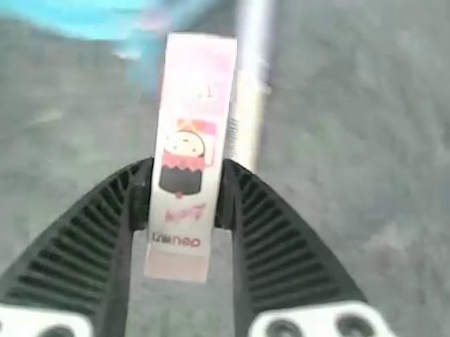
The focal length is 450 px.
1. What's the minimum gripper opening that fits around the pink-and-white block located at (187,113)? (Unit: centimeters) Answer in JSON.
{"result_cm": 1.7}
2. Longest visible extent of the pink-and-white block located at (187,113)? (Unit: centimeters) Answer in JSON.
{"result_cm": 6.7}
